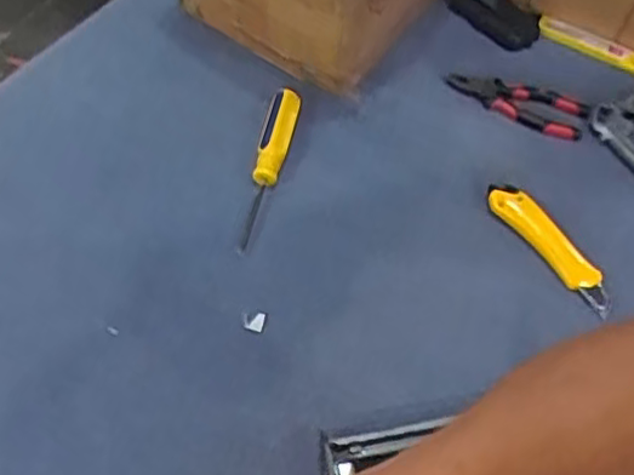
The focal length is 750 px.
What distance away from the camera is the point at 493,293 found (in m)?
0.699

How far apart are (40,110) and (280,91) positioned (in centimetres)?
25.8

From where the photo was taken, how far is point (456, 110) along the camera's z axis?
0.821m

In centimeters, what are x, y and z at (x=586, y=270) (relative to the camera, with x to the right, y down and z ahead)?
(25.5, 3.2, 70.8)

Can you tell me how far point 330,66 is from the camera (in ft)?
2.610

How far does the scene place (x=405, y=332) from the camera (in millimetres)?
676

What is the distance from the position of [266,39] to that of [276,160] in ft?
0.477

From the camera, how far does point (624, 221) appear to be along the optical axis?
73.9 centimetres

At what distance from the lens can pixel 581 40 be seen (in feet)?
2.724

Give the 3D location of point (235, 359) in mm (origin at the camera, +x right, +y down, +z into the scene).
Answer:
(-71, 106, 660)

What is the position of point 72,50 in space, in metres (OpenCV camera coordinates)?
(-0.287, -0.219, 0.891)

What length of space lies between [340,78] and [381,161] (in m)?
0.106

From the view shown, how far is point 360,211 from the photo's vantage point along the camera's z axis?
2.454 feet

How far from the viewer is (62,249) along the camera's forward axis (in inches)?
28.44

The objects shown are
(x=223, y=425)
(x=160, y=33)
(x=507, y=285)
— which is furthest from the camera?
(x=160, y=33)

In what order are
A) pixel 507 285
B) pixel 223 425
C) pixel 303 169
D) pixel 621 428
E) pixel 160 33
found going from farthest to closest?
pixel 160 33 > pixel 303 169 > pixel 507 285 > pixel 223 425 > pixel 621 428

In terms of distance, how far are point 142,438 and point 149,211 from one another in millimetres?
224

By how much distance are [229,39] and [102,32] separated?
0.178 m

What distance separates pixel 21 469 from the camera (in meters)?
0.609

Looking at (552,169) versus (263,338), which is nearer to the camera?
(263,338)

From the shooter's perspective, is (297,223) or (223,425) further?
(297,223)

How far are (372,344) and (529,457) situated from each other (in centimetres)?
37.5

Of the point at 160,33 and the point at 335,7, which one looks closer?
the point at 335,7
